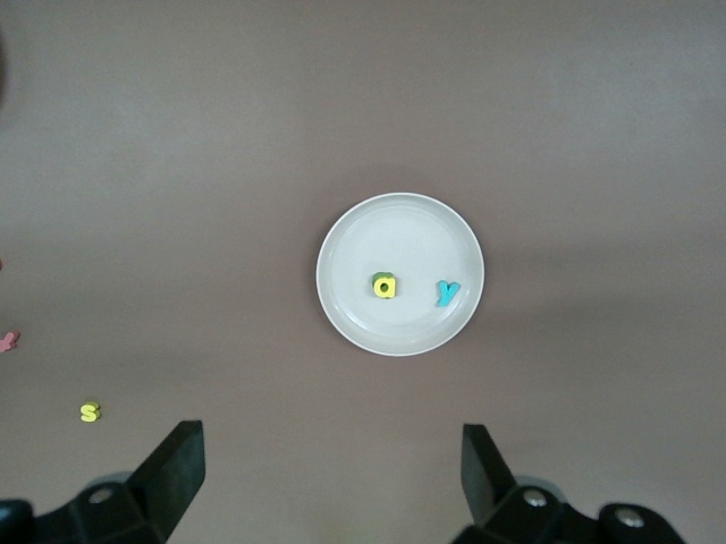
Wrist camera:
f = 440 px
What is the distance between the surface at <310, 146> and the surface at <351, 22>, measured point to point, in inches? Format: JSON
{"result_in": 5.6}
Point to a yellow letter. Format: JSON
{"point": [386, 286]}
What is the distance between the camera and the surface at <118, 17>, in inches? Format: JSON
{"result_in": 18.8}
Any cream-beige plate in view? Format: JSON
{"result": true}
